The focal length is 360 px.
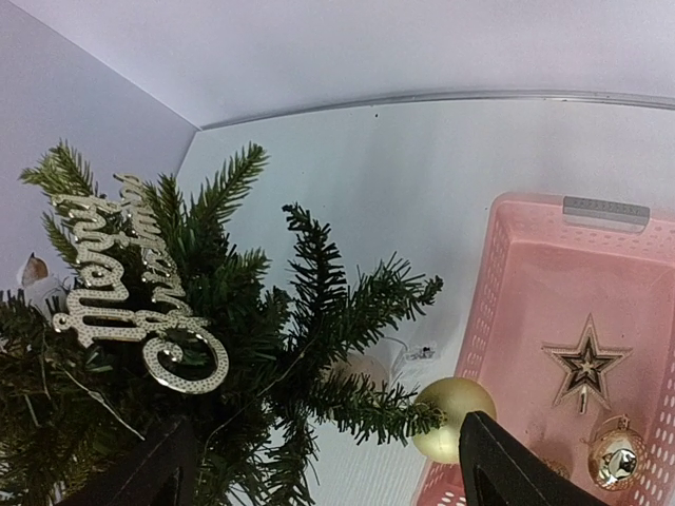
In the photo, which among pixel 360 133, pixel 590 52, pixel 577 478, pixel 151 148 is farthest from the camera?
pixel 151 148

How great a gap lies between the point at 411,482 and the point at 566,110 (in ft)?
1.53

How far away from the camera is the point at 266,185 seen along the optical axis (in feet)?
1.93

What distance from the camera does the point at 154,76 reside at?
24.03 inches

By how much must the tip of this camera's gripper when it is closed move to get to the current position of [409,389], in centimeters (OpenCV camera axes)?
(8.6, 9.4, 27.2)

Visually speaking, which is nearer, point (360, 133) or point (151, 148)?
point (360, 133)

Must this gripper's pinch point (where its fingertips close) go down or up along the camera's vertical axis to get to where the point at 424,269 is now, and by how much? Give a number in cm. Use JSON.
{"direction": "up", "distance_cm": 3.4}

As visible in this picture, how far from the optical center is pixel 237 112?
2.279ft

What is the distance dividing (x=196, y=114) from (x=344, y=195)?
463mm

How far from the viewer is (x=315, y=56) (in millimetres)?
481

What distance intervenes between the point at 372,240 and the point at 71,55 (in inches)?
26.75

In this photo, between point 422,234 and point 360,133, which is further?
point 360,133

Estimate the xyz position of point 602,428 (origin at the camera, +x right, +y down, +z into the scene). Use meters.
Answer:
(0.253, 0.163, 0.244)

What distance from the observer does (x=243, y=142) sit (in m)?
0.67

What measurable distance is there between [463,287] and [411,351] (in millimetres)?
89

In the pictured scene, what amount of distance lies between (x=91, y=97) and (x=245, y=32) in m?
0.37

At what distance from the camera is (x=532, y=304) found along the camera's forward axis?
0.32 meters

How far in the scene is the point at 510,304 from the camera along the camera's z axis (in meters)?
0.34

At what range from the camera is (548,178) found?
35.1 cm

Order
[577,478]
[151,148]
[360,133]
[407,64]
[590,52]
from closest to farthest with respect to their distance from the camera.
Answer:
[577,478] < [590,52] < [407,64] < [360,133] < [151,148]

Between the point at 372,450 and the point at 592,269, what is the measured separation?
0.30 metres

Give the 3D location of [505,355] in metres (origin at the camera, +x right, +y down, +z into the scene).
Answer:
(0.174, 0.101, 0.322)

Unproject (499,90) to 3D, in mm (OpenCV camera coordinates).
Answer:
(231, -223, 424)

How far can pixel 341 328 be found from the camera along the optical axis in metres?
0.19

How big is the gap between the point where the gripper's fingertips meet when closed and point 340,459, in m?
0.34

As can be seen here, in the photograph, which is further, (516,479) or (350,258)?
(350,258)

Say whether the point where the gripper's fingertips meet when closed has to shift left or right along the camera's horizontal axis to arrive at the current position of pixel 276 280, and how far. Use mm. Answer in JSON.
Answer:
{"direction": "left", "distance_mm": 75}
